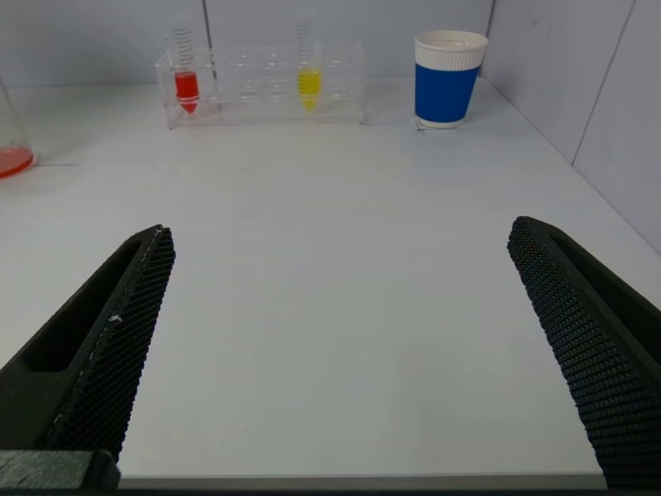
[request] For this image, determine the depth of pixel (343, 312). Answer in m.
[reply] approx. 0.299 metres
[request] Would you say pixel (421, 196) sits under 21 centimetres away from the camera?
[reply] no
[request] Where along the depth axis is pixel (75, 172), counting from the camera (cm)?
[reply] approx. 45.2 centimetres
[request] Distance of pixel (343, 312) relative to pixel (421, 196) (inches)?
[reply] approx. 6.4 inches
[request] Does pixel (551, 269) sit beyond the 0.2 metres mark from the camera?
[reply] no
